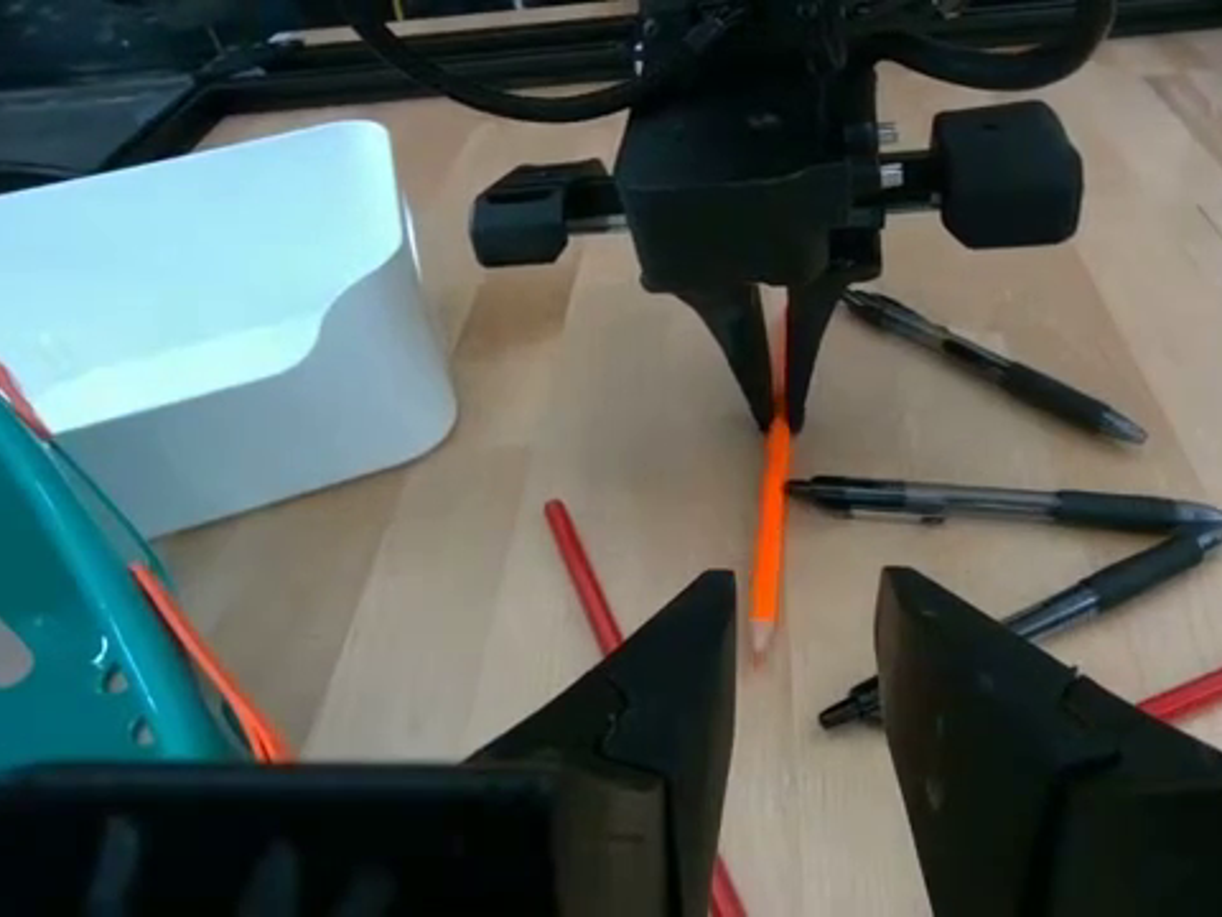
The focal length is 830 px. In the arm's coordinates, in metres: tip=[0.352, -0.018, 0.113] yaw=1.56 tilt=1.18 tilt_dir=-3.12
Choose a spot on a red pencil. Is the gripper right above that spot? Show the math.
Red pencil: at (594, 620)
Spot straight below the gripper: below the image
Gap right in the image ≈ -0.063 m
Gap up in the image ≈ 0.088 m
Image right, in the arm's axes = (cos(yaw), sin(yaw)) = (cos(1.56), sin(1.56)) = (0.011, 1.000)
Image up, in the arm's axes = (-sin(yaw), cos(yaw)) = (-1.000, 0.011)
Move = gap right × image right + gap up × image up = -0.063 × (0.011, 1.000) + 0.088 × (-1.000, 0.011) = (-0.089, -0.062) m
Goal = tip + move = (0.352, -0.018) + (-0.089, -0.062) = (0.263, -0.080) m
Length of the move = √((-0.089)² + (-0.062)²) = 0.108 m
Lined up (within 0.02 m)? 0.108 ≥ 0.02, so no
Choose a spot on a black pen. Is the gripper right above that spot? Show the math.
Black pen: at (1024, 383)
Spot straight below the gripper: below the image
Gap right in the image ≈ 0.090 m
Gap up in the image ≈ 0.180 m
Image right, in the arm's axes = (cos(yaw), sin(yaw)) = (cos(1.56), sin(1.56)) = (0.011, 1.000)
Image up, in the arm's axes = (-sin(yaw), cos(yaw)) = (-1.000, 0.011)
Move = gap right × image right + gap up × image up = 0.090 × (0.011, 1.000) + 0.180 × (-1.000, 0.011) = (-0.179, 0.092) m
Goal = tip + move = (0.352, -0.018) + (-0.179, 0.092) = (0.173, 0.074) m
Length of the move = √((-0.179)² + 0.092²) = 0.201 m
Lined up (within 0.02 m)? 0.201 ≥ 0.02, so no
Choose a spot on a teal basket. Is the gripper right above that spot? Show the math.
Teal basket: at (131, 678)
Spot straight below the gripper: below the image
Gap right in the image ≈ -0.115 m
Gap up in the image ≈ 0.010 m
Image right, in the arm's axes = (cos(yaw), sin(yaw)) = (cos(1.56), sin(1.56)) = (0.011, 1.000)
Image up, in the arm's axes = (-sin(yaw), cos(yaw)) = (-1.000, 0.011)
Move = gap right × image right + gap up × image up = -0.115 × (0.011, 1.000) + 0.010 × (-1.000, 0.011) = (-0.011, -0.115) m
Goal = tip + move = (0.352, -0.018) + (-0.011, -0.115) = (0.341, -0.133) m
Length of the move = √((-0.011)² + (-0.115)²) = 0.116 m
Lined up (within 0.02 m)? 0.116 ≥ 0.02, so no
